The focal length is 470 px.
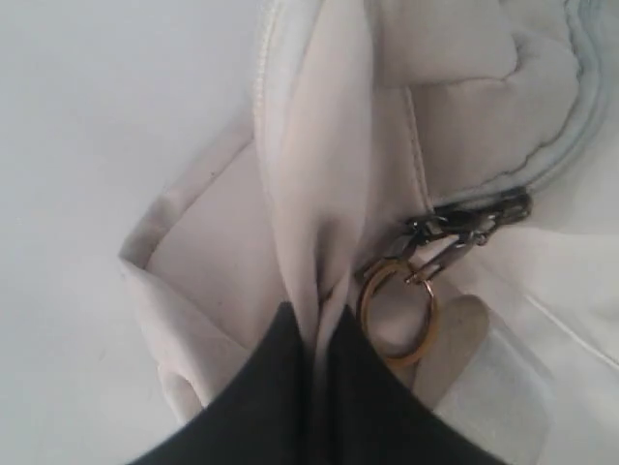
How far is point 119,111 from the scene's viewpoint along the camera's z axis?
0.24 metres

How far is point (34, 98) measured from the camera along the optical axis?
8.87 inches

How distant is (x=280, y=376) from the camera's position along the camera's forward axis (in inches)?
3.26

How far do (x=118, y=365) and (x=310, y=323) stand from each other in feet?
0.48

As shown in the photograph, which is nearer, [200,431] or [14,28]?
[200,431]

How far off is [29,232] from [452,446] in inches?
8.17

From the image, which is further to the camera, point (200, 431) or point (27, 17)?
point (27, 17)

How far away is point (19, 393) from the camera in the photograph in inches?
7.89

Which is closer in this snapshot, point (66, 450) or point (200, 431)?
point (200, 431)

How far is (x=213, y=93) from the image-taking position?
263 millimetres

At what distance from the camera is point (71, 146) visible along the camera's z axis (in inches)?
8.86

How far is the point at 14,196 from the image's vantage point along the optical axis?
212 millimetres

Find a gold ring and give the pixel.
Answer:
[397, 320]

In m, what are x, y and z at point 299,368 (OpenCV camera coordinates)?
(-0.002, 0.029, 0.089)

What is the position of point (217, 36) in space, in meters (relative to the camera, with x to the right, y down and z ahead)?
(-0.052, -0.100, 0.275)

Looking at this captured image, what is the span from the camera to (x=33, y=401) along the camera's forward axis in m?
0.20

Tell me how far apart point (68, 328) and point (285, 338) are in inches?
6.19

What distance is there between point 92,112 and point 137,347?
11.4 centimetres
